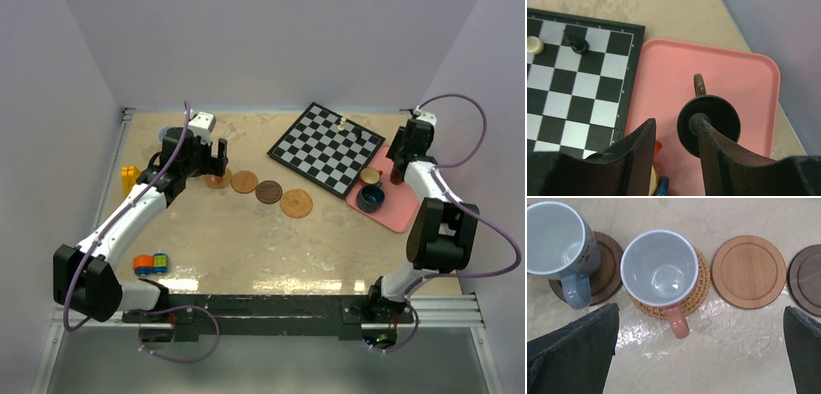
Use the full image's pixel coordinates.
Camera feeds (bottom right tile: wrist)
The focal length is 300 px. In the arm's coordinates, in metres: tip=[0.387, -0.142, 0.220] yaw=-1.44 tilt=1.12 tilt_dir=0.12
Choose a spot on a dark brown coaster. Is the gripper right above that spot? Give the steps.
Dark brown coaster: at (608, 271)
Where the gripper would land: (703, 332)
Offset right in the picture: about -0.110 m
Offset up in the picture: about 0.068 m
Picture right, in the arm's axes = (cos(yaw), sin(yaw)) = (cos(-1.44), sin(-1.44)) = (0.130, -0.991)
Picture up, in the arm's axes = (-sin(yaw), cos(yaw)) = (0.991, 0.130)
Move = offset right * picture right + offset up * picture up = -0.110 * (0.130, -0.991) + 0.068 * (0.991, 0.130) = (0.053, 0.118) m
New position = tip + move = (0.387, -0.142) + (0.053, 0.118) = (0.440, -0.024) m
Length of the move = sqrt(0.053^2 + 0.118^2) = 0.129 m
Lined up (within 0.02 m)? 0.129 >= 0.02, so no
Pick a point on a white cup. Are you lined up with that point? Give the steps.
White cup: at (659, 271)
Where the gripper would land: (703, 332)
Offset right in the picture: about -0.051 m
Offset up in the picture: about 0.066 m
Picture right, in the arm's axes = (cos(yaw), sin(yaw)) = (cos(-1.44), sin(-1.44)) = (0.130, -0.991)
Picture up, in the arm's axes = (-sin(yaw), cos(yaw)) = (0.991, 0.130)
Move = offset right * picture right + offset up * picture up = -0.051 * (0.130, -0.991) + 0.066 * (0.991, 0.130) = (0.059, 0.059) m
New position = tip + move = (0.387, -0.142) + (0.059, 0.059) = (0.446, -0.083) m
Length of the move = sqrt(0.059^2 + 0.059^2) = 0.083 m
Lined up (within 0.02 m)? 0.083 >= 0.02, so no
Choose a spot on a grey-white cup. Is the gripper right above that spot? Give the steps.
Grey-white cup: at (549, 240)
Where the gripper would land: (703, 332)
Offset right in the picture: about -0.158 m
Offset up in the picture: about 0.087 m
Picture right, in the arm's axes = (cos(yaw), sin(yaw)) = (cos(-1.44), sin(-1.44)) = (0.130, -0.991)
Picture up, in the arm's axes = (-sin(yaw), cos(yaw)) = (0.991, 0.130)
Move = offset right * picture right + offset up * picture up = -0.158 * (0.130, -0.991) + 0.087 * (0.991, 0.130) = (0.066, 0.168) m
New position = tip + move = (0.387, -0.142) + (0.066, 0.168) = (0.453, 0.026) m
Length of the move = sqrt(0.066^2 + 0.168^2) = 0.180 m
Lined up (within 0.02 m)? 0.180 >= 0.02, so no
